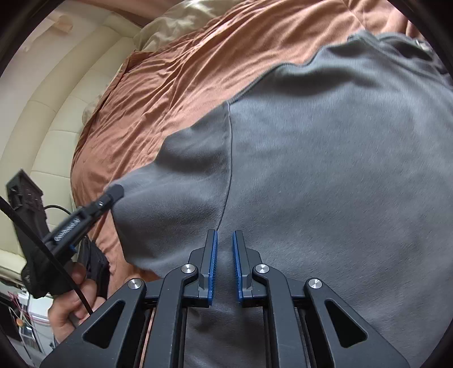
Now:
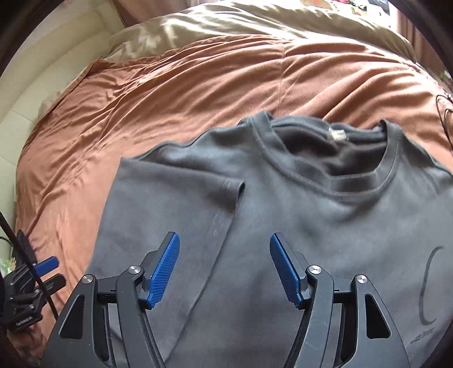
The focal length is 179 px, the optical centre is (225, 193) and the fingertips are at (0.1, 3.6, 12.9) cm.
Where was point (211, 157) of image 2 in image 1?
[344, 66]
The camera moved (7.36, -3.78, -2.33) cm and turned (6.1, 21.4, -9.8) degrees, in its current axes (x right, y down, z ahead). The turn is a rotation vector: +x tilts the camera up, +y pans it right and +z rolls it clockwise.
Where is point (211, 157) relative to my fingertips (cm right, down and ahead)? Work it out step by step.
Same point in image 1: (344, 66)
Lens distortion: too large to triangulate
Depth ≈ 16.2 cm
Right of the camera = (x - centre x) × depth / focal length = (211 - 225) × 16.2 / 179 = -1.3 cm
Down from the camera = (y - centre y) × depth / focal length = (157 - 193) × 16.2 / 179 = -3.3 cm
Offset = (right, down, depth) - fingertips = (-1.3, -3.3, 16.2) - (0.1, 3.6, 12.9) = (-1.4, -6.9, 3.3) cm
Between the fingers? no
